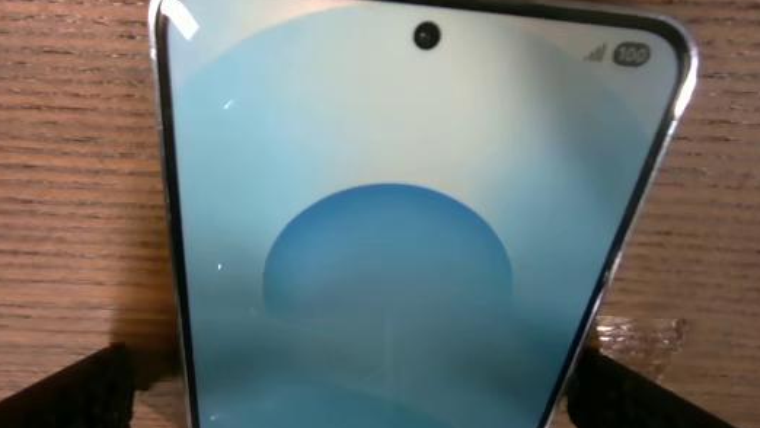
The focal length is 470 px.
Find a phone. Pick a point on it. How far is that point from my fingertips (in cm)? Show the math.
Where the fingertips would meet: pixel (354, 376), depth ~ 9.5 cm
Phone: pixel (418, 128), depth ~ 6.7 cm
Forward = object depth - fingertip depth = 6.7 - 9.5 = -2.8 cm
Right of the fingertips ~ 0.9 cm
Down from the fingertips ~ -4.5 cm
Distance = sqrt(forward**2 + right**2 + down**2) = sqrt((-2.8)**2 + 0.9**2 + (-4.5)**2) = 5.4 cm
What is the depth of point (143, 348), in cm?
9.7
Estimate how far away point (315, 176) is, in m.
0.070
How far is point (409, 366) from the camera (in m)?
0.086
